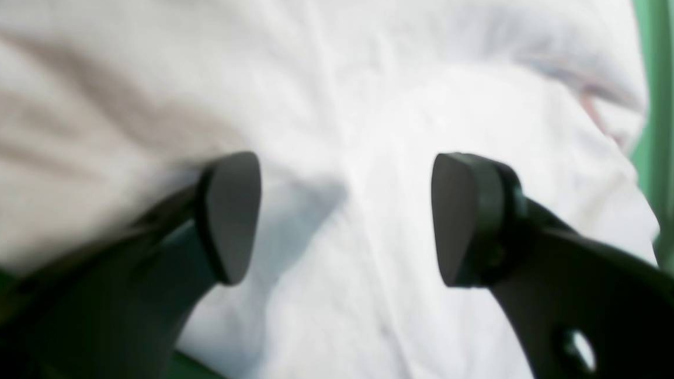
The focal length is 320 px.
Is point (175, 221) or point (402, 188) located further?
point (402, 188)

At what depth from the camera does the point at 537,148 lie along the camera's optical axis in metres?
0.223

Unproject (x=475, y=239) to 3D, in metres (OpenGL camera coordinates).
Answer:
(0.035, -0.012, -0.078)

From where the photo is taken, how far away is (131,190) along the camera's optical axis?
0.370 ft

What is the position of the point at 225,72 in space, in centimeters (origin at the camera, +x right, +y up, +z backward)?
(-4.0, 4.3, -11.8)

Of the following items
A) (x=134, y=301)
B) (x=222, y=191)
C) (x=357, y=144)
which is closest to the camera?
(x=134, y=301)

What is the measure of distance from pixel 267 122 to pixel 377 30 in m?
0.067

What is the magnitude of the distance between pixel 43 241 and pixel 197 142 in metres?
0.056

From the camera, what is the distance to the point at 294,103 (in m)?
0.133

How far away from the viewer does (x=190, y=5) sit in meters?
0.108

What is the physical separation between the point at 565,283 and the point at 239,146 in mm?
112

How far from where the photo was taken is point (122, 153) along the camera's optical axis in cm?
11.0

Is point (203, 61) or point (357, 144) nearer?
point (203, 61)

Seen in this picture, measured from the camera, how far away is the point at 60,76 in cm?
9.7

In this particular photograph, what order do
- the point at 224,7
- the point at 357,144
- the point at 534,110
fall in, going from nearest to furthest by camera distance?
the point at 224,7 < the point at 357,144 < the point at 534,110

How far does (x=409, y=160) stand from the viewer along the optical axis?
0.169 m

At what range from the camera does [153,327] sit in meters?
0.069

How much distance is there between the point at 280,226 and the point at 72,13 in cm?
9.8

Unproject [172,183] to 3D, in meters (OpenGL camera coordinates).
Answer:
(-0.060, 0.002, -0.119)

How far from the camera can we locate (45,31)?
0.092 meters

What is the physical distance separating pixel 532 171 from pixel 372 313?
155 mm

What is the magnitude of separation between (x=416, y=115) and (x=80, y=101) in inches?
5.47

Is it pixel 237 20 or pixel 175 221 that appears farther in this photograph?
pixel 237 20
